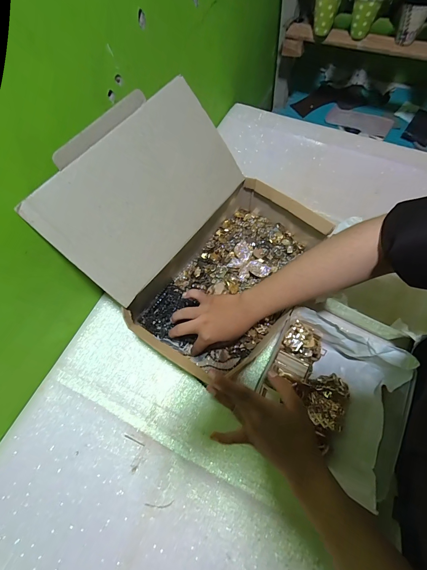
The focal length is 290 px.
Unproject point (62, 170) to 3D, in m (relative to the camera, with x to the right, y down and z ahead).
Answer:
(-0.192, -0.146, 0.367)

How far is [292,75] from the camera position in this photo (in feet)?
3.03

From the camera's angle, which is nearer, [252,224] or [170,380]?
[170,380]

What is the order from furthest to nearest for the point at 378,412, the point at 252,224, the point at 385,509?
the point at 252,224 > the point at 378,412 > the point at 385,509

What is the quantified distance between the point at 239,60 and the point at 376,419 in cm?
101.5

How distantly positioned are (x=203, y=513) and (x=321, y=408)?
0.23 m

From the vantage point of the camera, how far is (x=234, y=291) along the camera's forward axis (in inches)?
20.72

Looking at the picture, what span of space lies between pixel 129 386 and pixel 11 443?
0.661ft

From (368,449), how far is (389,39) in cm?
80.5

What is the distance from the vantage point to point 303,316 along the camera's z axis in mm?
459

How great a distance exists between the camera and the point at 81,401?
1.620ft

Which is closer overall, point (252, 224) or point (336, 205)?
point (252, 224)

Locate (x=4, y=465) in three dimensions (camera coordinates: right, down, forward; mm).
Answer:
(-331, 287, 458)

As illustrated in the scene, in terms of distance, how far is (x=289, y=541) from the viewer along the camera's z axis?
40.1cm

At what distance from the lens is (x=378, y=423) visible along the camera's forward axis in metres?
0.43

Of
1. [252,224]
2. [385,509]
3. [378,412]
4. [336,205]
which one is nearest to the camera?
[385,509]

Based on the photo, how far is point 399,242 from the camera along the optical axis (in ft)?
0.92

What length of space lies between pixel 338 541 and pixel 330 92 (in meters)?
1.14

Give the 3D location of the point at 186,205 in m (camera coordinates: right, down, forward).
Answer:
(-0.044, -0.131, 0.474)

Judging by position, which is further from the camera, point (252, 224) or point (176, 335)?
point (252, 224)

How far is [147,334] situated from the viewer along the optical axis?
16.93 inches

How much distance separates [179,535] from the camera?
416 millimetres

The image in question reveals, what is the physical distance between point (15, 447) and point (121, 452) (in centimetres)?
17.3
